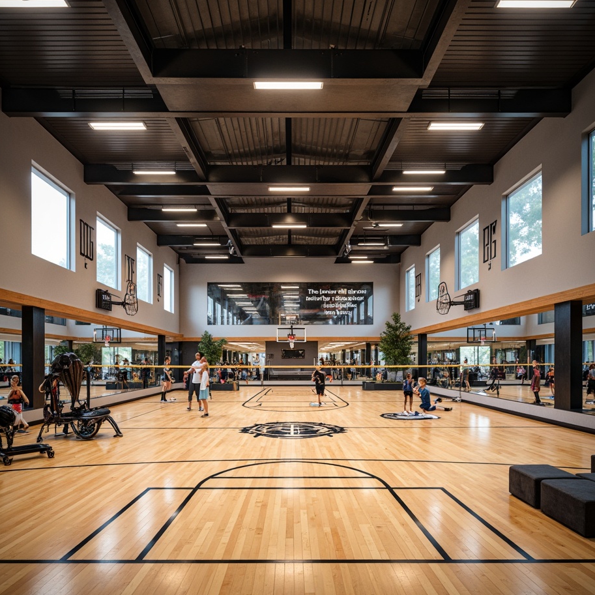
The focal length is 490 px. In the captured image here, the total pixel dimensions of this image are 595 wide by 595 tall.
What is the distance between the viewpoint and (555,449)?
9.27 metres

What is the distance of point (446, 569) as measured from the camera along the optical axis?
4.14 m

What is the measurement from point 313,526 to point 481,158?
13458mm

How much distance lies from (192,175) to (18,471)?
983 centimetres

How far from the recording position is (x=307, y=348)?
103 ft

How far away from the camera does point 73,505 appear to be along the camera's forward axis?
5.88m

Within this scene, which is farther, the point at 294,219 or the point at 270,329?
the point at 270,329

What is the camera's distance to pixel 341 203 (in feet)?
62.0

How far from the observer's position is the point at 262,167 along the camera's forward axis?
48.1ft

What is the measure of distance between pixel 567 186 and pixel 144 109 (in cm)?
972

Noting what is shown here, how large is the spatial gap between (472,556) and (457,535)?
0.48 m

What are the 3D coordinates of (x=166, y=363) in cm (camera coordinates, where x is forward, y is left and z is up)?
(2268, 608, -308)

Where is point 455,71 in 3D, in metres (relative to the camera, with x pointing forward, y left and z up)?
(10.15, -3.24, 4.65)

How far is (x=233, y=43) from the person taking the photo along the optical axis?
363 inches

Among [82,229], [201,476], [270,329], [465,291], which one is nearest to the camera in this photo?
[201,476]

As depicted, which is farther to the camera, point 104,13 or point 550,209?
point 550,209

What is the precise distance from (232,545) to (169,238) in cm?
2069

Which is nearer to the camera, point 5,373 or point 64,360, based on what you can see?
point 64,360

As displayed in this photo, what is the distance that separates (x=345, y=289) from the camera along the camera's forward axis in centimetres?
2913

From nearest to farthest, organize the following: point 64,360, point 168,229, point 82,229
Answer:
point 64,360, point 82,229, point 168,229

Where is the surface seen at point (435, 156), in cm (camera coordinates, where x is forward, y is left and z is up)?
(1495, -416, 428)

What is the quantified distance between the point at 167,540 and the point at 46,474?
368cm

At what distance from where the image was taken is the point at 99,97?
1097 cm
